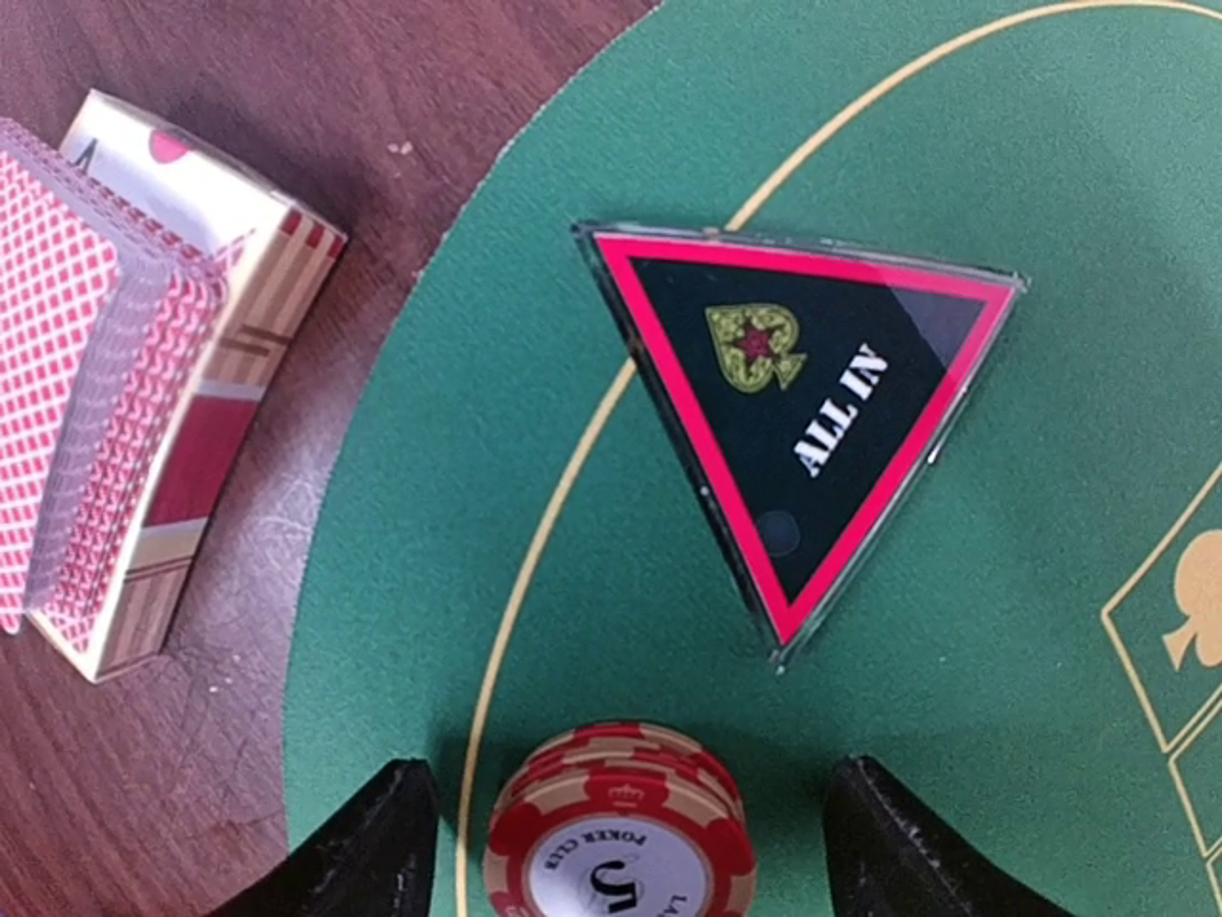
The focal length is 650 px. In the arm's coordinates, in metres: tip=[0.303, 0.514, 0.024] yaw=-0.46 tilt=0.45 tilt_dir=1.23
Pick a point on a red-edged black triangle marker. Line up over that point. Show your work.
Red-edged black triangle marker: at (808, 373)
Where the gripper would land: (631, 801)
Offset right in the picture ≈ 0.025 m
Offset up in the picture ≈ 0.065 m
Picture right, in the arm's axes = (cos(yaw), sin(yaw)) = (cos(-0.46), sin(-0.46)) = (0.896, -0.444)
Picture up, in the arm's axes = (-sin(yaw), cos(yaw)) = (0.444, 0.896)
Move = offset right × picture right + offset up × picture up = 0.025 × (0.896, -0.444) + 0.065 × (0.444, 0.896) = (0.051, 0.047) m
Target = tip + move = (0.303, 0.514) + (0.051, 0.047) = (0.354, 0.561) m
Distance to move = √(0.051² + 0.047²) = 0.069 m
Lined up to begin with (within 0.02 m)? 0.069 ≥ 0.02, so no
